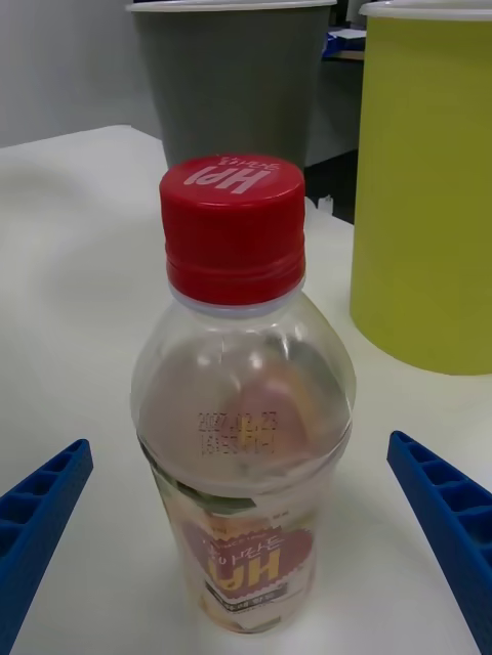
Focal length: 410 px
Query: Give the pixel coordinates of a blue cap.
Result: I can't spot any blue cap.
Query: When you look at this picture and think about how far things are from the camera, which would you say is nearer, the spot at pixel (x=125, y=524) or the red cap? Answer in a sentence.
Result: Pretty sure it's the red cap.
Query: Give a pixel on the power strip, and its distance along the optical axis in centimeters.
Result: I can't spot any power strip.
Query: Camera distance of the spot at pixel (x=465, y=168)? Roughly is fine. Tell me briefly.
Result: Estimated at 22 cm.
